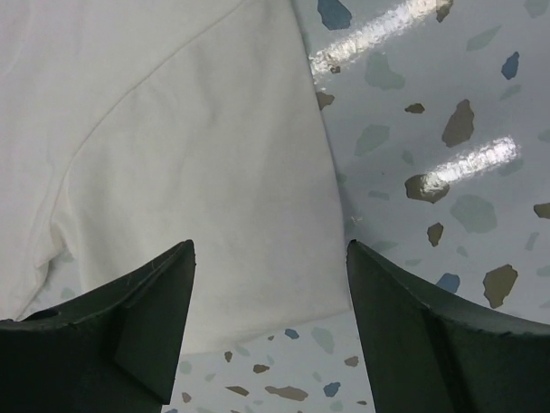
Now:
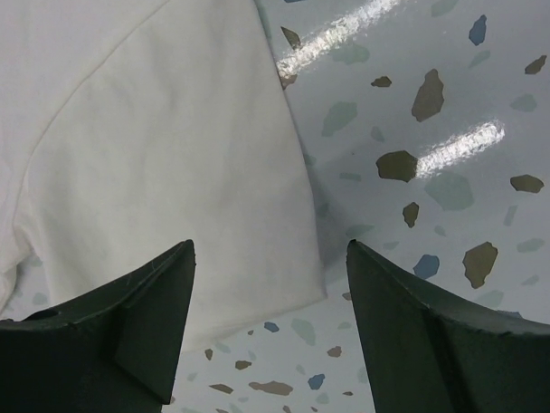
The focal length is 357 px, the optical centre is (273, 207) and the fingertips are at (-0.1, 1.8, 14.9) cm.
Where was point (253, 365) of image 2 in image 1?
[271, 369]
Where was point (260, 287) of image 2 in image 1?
[285, 295]
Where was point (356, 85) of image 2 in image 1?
[390, 110]
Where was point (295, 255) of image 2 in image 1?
[321, 265]
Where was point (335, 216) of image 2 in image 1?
[362, 231]
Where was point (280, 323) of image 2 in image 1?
[301, 331]
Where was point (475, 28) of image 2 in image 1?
[507, 64]
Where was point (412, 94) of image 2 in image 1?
[444, 122]
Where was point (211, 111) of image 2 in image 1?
[249, 126]
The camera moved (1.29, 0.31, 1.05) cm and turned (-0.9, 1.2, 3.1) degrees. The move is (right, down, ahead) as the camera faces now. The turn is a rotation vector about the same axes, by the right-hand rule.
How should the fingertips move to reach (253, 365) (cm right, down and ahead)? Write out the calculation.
In image 1: (271, 369)
Lens distortion: small
Corrected for the turn = (271, 369) rotated by (0.9, -1.2, -3.1) degrees = (272, 362)
Disparity in x = 272 - 253 = 19 px
Pixels from centre = 272 - 273 = -1 px
Depth = (focal length · move right - pixels from centre · move ahead) / disparity = (357 · 1.29 - (-1) · 1.05) / 19 = (460.53 - (-1.05)) / 19 = 461.58 / 19 = 24.3 cm
Right of the camera = (x - centre x) · depth / focal length = (253 - 273) · 24.3 / 357 = -1.4 cm
Down from the camera = (y - centre y) · depth / focal length = (365 - 207) · 24.3 / 357 = 10.8 cm
From the fingertips = (right, down, depth) - fingertips = (-1.4, 10.8, 24.3) - (-0.1, 1.8, 14.9) = (-1.3, 9.0, 9.4) cm
Is that point where the fingertips would close? no
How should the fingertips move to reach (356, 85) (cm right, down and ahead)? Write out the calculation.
In image 1: (390, 110)
Lens distortion: small
Corrected for the turn = (390, 110) rotated by (0.9, -1.2, -3.1) degrees = (377, 99)
Disparity in x = 377 - 356 = 21 px
Pixels from centre = 377 - 273 = 104 px
Depth = (focal length · move right - pixels from centre · move ahead) / disparity = (357 · 1.29 - 104 · 1.05) / 21 = (460.53 - 109.2) / 21 = 351.33 / 21 = 16.7 cm
Right of the camera = (x - centre x) · depth / focal length = (356 - 273) · 16.7 / 357 = 3.9 cm
Down from the camera = (y - centre y) · depth / focal length = (85 - 207) · 16.7 / 357 = -5.7 cm
From the fingertips = (right, down, depth) - fingertips = (3.9, -5.7, 16.7) - (-0.1, 1.8, 14.9) = (4.0, -7.5, 1.8) cm
Is that point where the fingertips would close? no
